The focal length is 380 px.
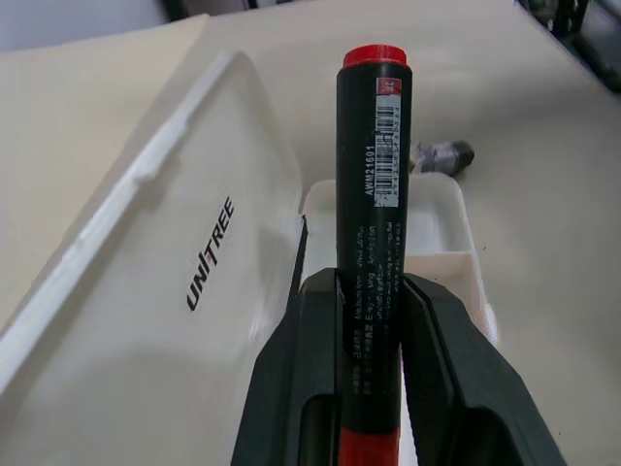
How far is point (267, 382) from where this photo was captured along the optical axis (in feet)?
0.20

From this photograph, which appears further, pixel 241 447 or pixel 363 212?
pixel 363 212

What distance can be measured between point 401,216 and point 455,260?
104 millimetres

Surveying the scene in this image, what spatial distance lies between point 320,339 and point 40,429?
73 millimetres

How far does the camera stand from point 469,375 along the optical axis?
6.1 centimetres

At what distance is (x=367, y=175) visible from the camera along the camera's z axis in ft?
0.28

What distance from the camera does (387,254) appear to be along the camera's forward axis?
0.09 meters

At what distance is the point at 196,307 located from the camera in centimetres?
13.8

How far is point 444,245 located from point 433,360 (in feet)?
0.51

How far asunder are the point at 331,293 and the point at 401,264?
21 millimetres

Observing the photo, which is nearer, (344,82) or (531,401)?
(531,401)

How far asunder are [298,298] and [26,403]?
2.58 inches

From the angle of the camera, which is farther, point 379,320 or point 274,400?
point 379,320

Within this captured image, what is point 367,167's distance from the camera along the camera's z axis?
0.279 ft

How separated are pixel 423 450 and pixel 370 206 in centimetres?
4.9

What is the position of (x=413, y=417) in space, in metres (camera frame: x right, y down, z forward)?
(0.021, 0.037, 0.075)

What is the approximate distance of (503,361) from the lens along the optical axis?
0.06 metres

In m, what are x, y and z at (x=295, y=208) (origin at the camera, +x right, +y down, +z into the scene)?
(-0.009, -0.015, 0.223)

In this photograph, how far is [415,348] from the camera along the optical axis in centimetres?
7.7

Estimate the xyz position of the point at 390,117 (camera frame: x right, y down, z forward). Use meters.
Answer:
(0.018, -0.026, 0.085)

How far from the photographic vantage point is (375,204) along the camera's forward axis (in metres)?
0.09
